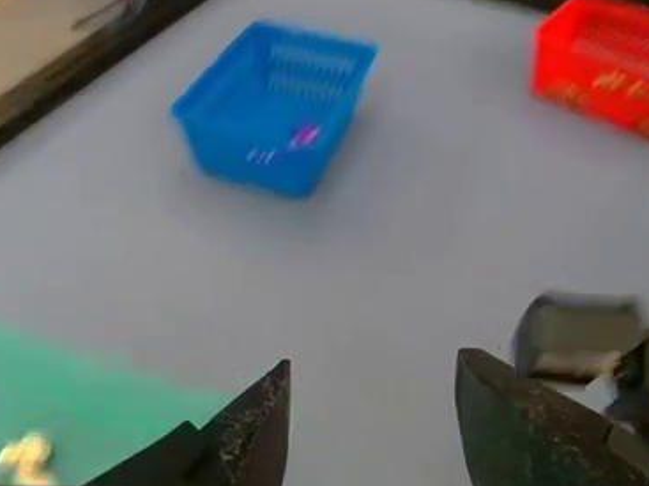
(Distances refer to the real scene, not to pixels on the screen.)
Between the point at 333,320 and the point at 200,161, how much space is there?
16.7cm

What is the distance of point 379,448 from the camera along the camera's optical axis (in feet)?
0.986

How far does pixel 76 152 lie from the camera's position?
1.497 ft

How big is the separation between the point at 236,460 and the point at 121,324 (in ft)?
1.008

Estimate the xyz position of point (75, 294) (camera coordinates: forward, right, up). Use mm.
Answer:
(360, -160, -33)

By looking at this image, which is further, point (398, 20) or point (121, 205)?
point (398, 20)

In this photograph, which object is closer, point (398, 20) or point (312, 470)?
point (312, 470)

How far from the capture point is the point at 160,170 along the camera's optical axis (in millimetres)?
445

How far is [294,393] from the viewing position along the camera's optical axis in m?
0.320

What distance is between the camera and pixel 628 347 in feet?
0.580

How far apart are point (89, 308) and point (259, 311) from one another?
4.20 inches

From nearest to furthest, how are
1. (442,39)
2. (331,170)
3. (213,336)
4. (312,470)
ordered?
(312,470) → (213,336) → (331,170) → (442,39)

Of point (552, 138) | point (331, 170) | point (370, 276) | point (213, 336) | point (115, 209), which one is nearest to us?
point (213, 336)

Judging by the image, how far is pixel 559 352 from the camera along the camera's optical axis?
0.581 feet

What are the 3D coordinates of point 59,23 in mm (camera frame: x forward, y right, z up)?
(2294, -1059, 872)

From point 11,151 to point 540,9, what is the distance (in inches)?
21.90

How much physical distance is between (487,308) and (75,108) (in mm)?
379

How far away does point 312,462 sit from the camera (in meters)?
0.293

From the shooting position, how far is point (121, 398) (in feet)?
1.023

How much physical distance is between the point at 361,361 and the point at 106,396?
5.78 inches

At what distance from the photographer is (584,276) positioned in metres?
0.391

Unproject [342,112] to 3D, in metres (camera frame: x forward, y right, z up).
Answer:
(0.422, 0.012, 0.094)

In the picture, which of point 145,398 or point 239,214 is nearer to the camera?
point 145,398
